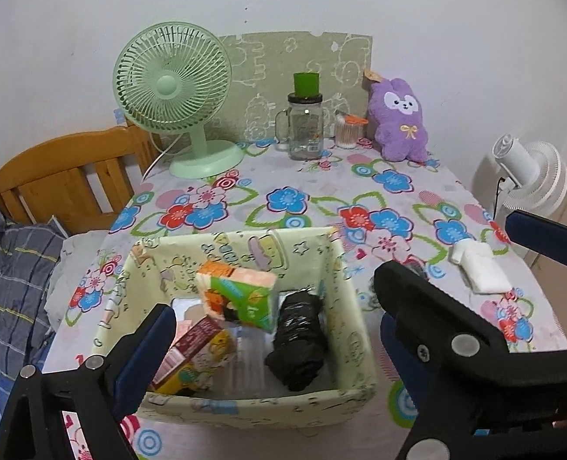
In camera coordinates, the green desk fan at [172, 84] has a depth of 14 inches.
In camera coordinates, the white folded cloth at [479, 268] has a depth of 11 inches.
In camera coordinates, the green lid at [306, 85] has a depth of 18 inches.
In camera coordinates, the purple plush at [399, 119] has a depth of 21 inches.
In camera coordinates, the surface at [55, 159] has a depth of 23 inches.
